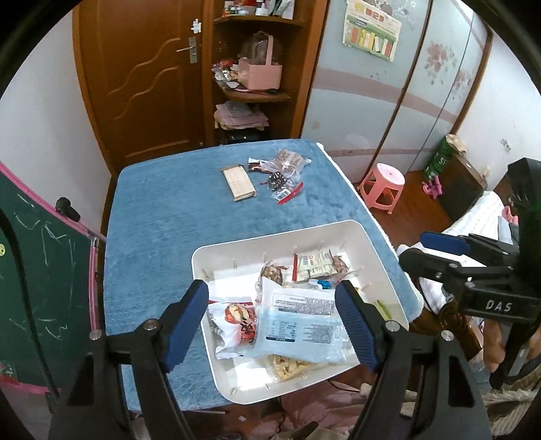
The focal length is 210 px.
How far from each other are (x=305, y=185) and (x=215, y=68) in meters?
1.05

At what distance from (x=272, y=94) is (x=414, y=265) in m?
1.02

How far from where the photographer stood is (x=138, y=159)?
1.34 metres

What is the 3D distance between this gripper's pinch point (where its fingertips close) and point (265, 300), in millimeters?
181

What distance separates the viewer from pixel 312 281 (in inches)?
14.51

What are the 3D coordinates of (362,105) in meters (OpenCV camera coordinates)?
(0.550, -0.726, 0.967)

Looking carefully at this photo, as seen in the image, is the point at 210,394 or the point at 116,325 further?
the point at 116,325

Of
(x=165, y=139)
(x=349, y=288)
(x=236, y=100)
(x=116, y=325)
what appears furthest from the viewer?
(x=165, y=139)

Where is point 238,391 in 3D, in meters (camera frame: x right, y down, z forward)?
(-0.049, 0.258, 0.257)

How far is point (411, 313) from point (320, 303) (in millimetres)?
254

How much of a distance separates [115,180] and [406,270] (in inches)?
73.39

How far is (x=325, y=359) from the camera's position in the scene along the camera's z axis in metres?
0.26

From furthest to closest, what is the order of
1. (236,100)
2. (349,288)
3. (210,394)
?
(236,100)
(210,394)
(349,288)

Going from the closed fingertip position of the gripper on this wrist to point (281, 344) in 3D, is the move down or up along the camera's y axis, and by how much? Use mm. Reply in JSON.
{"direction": "down", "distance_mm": 124}

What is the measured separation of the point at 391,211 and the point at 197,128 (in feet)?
5.38

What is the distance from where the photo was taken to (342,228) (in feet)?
1.28

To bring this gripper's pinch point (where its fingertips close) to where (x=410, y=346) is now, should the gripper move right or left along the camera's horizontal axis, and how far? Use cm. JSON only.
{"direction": "right", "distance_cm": 5.4}

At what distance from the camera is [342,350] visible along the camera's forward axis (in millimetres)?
282

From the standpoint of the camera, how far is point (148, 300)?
1.078ft

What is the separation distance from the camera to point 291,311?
0.29m

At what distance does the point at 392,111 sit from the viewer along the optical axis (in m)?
1.06

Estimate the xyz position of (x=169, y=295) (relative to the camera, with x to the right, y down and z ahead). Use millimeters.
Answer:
(-184, 122, 341)

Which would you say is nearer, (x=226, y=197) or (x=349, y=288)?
(x=349, y=288)

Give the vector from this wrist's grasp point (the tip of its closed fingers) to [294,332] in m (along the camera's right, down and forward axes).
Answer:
(0.037, 0.113, 0.141)

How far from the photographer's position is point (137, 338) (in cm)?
6.1

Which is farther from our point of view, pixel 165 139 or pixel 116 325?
pixel 165 139

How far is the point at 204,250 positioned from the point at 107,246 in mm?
278
